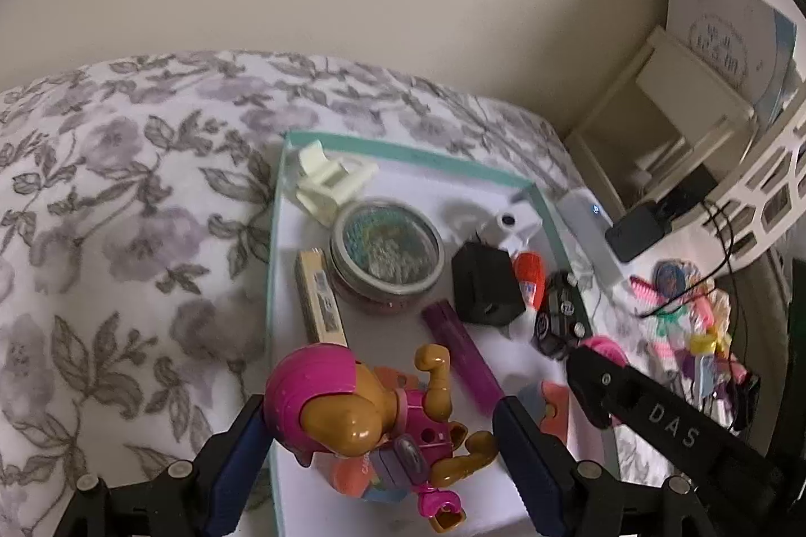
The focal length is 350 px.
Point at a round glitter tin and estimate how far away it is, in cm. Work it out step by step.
Position in the image: (387, 255)
Opposite edges: (386, 200), (386, 313)
Size in pixels = 313 − 200 = 113 px
True size ≈ 7.1 cm
Distance from the camera = focal length × true size / size in pixels = 350 × 7.1 / 113 = 22.0 cm
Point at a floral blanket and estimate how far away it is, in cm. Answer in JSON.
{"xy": [103, 199], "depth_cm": 18.5}
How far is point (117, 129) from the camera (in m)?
0.21
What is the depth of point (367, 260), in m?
0.20
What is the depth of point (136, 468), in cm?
13.4
